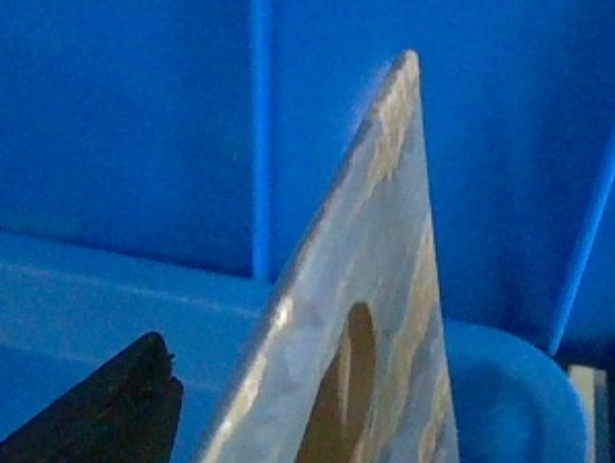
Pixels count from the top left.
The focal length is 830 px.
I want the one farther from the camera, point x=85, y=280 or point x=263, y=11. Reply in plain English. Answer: From the camera's viewpoint, the farther of point x=85, y=280 and point x=263, y=11 is point x=85, y=280.
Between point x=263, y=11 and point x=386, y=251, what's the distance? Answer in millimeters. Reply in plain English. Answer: The segment joining point x=263, y=11 and point x=386, y=251 has a length of 106 millimeters.
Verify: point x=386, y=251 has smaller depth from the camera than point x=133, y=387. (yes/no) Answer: no
